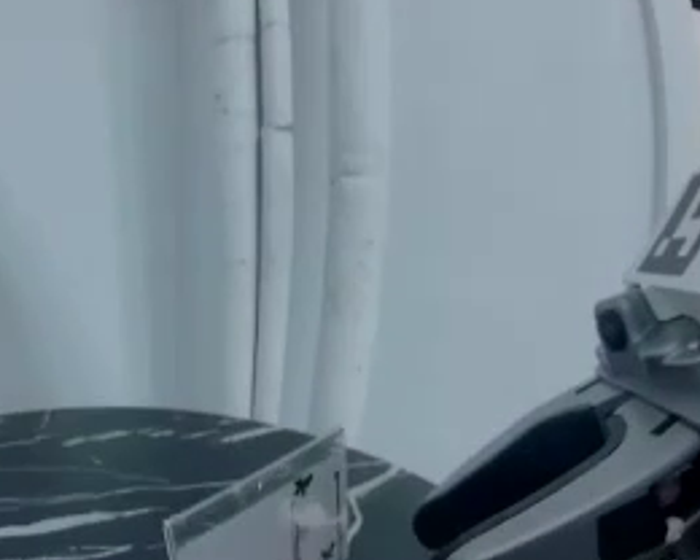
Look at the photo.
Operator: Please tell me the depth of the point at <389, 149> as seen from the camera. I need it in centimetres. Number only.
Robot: 62.1
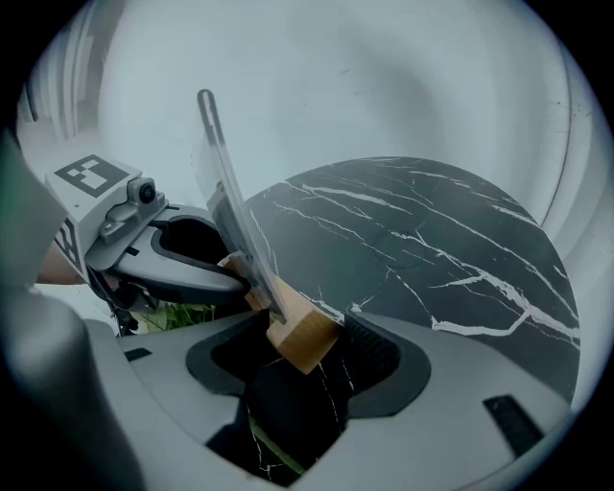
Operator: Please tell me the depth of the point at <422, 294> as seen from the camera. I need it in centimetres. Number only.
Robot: 9.4
